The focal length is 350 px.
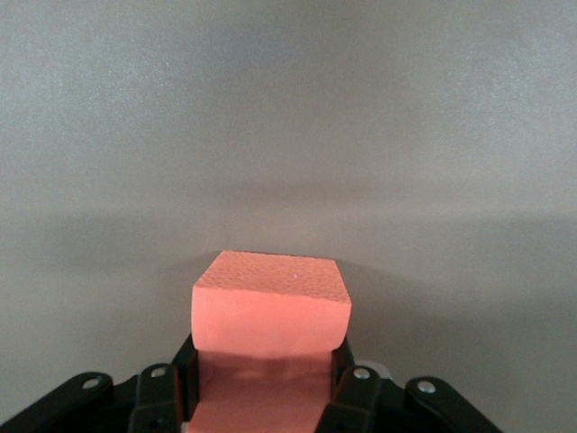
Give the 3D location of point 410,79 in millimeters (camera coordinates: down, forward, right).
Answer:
(-68, 168, 58)

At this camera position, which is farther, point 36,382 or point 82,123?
point 36,382

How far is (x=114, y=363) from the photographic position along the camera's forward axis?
0.667ft

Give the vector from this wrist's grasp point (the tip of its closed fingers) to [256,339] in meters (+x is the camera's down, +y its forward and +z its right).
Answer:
(-0.018, -0.034, -0.003)

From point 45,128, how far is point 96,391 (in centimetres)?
14.3

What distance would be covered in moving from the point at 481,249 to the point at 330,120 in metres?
0.104

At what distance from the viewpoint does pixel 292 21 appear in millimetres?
164

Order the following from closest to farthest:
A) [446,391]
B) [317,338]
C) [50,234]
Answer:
[446,391] → [317,338] → [50,234]

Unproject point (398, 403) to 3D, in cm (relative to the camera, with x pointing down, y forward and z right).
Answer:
(5.7, 10.7, 3.3)

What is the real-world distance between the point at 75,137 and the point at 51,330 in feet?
0.368

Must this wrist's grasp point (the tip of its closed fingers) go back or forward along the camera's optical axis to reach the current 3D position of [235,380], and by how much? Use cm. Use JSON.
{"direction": "back", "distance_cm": 3.1}

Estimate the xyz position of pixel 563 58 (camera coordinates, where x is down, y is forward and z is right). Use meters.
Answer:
(-0.077, 0.165, 0.129)

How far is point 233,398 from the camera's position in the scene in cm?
13.4

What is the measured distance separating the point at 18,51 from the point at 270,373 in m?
0.195

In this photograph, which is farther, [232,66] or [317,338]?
[232,66]

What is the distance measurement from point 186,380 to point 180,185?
0.098 metres

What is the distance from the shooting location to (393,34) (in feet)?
0.539

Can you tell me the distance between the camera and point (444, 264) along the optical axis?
0.184 m

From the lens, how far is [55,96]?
17.6 cm

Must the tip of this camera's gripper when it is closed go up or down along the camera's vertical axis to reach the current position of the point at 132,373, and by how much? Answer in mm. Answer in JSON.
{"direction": "down", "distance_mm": 28}

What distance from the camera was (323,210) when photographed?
7.10 inches

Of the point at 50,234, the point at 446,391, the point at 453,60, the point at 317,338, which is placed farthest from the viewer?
the point at 50,234

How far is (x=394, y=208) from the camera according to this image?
17.9 cm

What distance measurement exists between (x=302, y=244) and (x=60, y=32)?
159 millimetres

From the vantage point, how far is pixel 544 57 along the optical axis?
0.543ft

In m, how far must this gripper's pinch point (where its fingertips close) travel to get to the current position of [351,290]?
0.054

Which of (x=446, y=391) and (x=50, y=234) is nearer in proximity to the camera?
(x=446, y=391)
